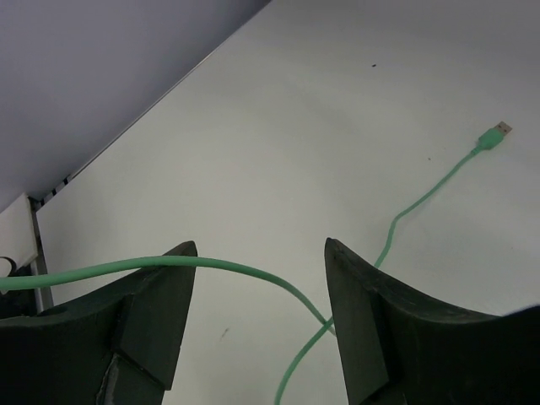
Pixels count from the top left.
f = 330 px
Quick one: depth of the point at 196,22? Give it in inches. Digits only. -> 24.4
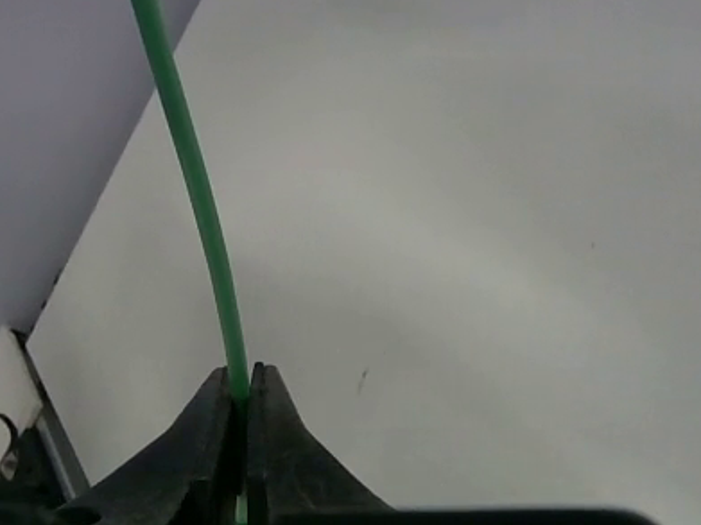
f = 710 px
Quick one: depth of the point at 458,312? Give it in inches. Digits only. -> 12.4
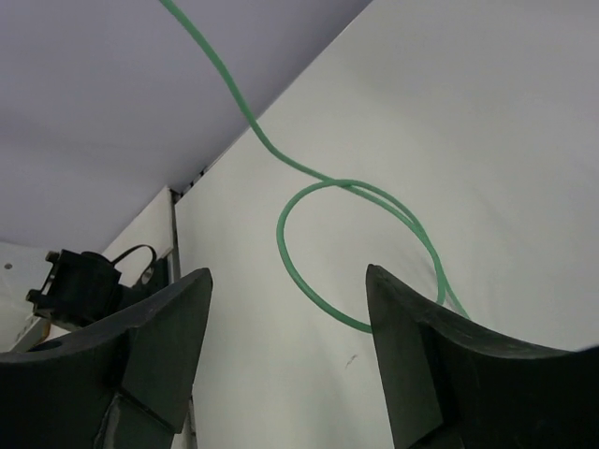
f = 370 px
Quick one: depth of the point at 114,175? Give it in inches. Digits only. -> 26.4
